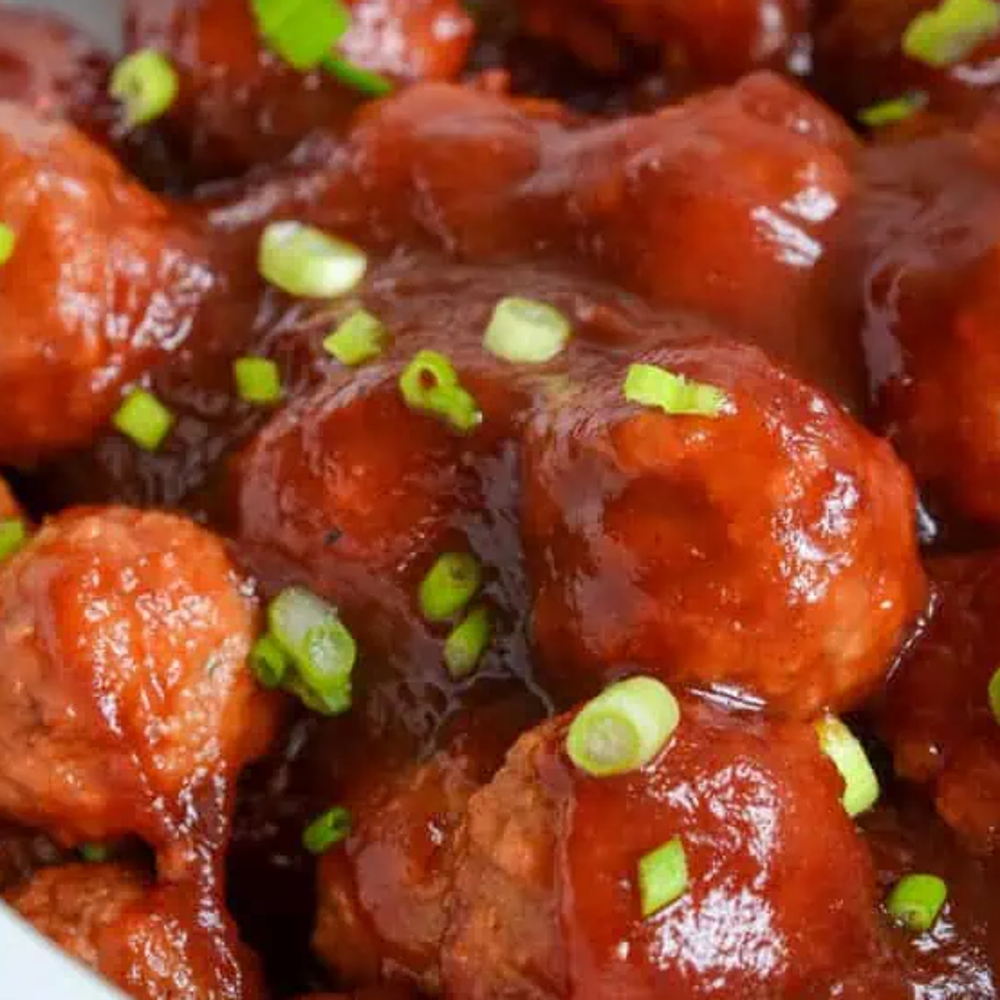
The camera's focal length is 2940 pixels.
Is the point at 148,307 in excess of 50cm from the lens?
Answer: no
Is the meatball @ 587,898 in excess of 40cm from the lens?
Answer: no
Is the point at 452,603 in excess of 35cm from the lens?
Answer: no
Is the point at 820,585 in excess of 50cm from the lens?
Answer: no
